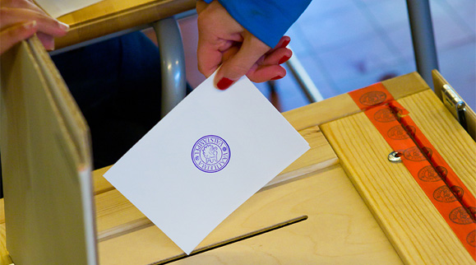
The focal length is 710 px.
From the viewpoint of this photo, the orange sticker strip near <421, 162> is 0.70 meters away.
